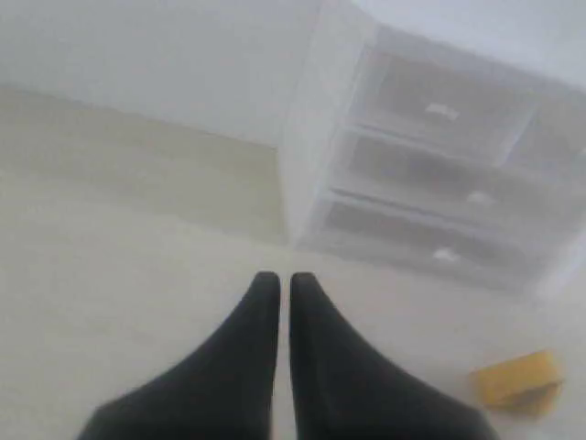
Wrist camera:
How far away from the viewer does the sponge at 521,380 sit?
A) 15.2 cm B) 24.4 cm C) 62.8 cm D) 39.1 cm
D) 39.1 cm
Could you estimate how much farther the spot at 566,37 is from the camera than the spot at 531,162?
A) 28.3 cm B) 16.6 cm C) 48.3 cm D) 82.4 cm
B) 16.6 cm
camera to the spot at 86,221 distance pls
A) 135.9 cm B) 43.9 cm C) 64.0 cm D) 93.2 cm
B) 43.9 cm
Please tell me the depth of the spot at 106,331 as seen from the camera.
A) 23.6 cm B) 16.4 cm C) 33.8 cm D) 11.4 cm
C) 33.8 cm
